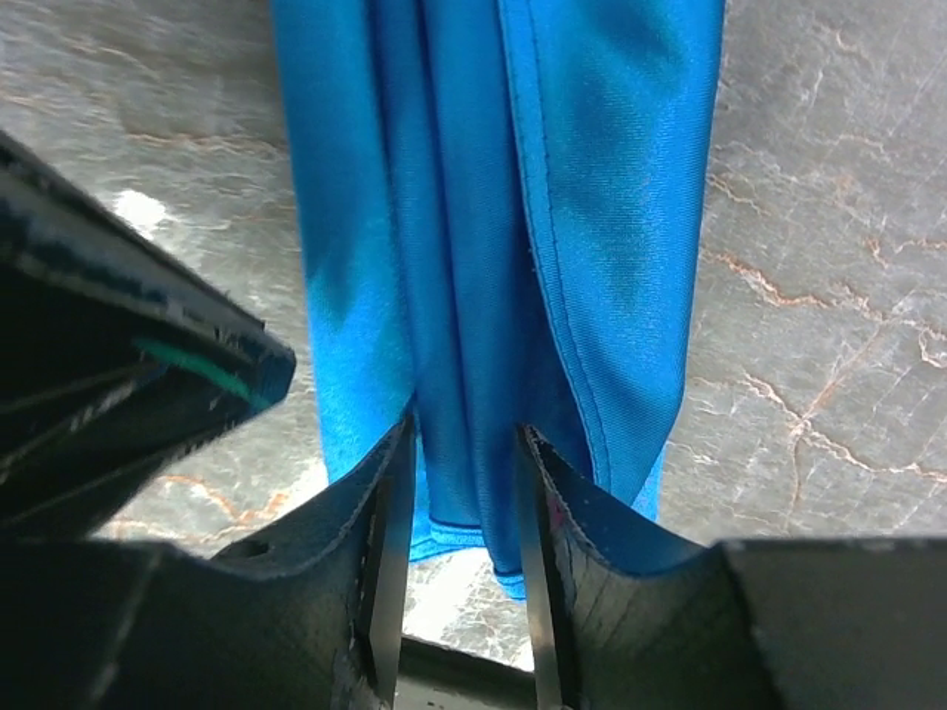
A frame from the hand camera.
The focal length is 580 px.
[request] What is the depth value of the blue napkin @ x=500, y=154?
[reply] Around 122mm
[request] The blue napkin sideways from the fingers: how far?
[reply] Right: 9mm
